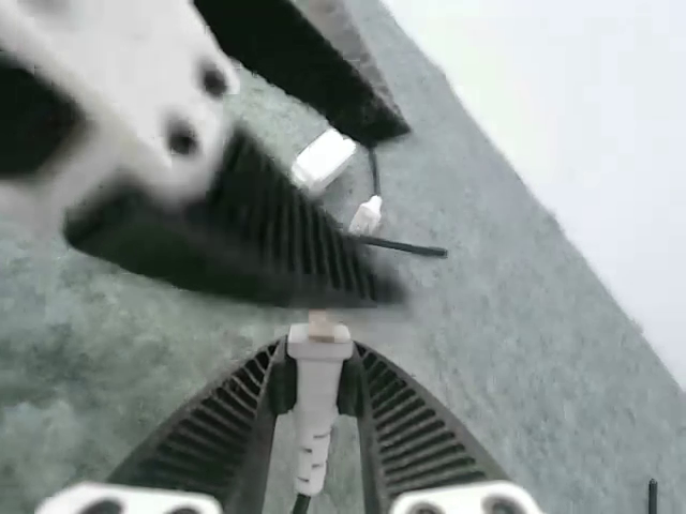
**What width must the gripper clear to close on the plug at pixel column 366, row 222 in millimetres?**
16 millimetres.

